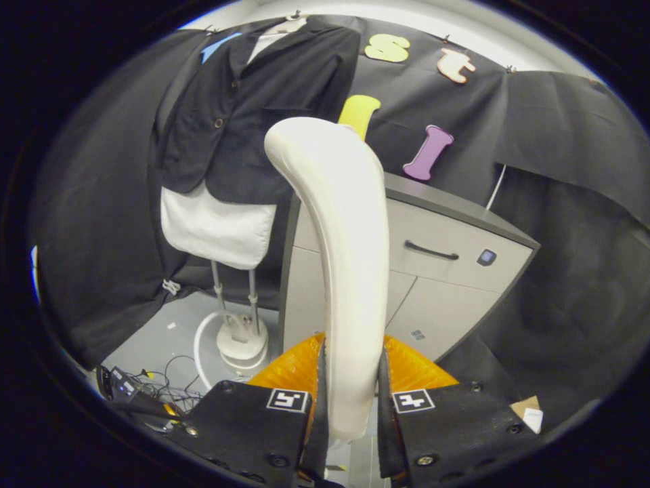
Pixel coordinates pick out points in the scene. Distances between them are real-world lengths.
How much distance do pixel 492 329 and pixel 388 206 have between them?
0.872 meters

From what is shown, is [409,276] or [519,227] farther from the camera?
[519,227]

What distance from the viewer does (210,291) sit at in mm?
1353

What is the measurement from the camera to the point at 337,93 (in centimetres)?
38.3

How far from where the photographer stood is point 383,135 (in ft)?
2.605

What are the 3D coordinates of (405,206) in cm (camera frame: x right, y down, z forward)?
(13.8, -7.6, 35.4)

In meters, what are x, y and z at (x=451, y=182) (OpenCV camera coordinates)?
(0.593, -0.344, 0.875)

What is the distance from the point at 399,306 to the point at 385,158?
0.712m

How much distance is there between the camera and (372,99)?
2.286 ft

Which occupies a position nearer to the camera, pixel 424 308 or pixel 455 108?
pixel 424 308

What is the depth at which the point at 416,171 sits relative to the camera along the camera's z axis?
0.896 meters

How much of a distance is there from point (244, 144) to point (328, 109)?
0.679 ft

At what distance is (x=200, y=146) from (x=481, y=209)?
0.799 meters

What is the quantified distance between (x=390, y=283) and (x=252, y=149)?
44.5 centimetres

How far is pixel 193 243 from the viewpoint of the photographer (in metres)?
0.490

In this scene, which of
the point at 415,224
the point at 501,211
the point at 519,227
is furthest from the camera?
the point at 501,211

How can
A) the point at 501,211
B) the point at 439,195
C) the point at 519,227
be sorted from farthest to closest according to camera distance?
the point at 501,211, the point at 519,227, the point at 439,195

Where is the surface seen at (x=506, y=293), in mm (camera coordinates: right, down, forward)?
(456, 146, 400)

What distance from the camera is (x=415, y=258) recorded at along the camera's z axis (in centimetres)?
40.3

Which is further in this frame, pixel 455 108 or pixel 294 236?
pixel 455 108

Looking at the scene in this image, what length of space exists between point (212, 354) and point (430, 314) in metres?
0.906

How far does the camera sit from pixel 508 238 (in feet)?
1.112

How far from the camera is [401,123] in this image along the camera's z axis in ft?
2.498
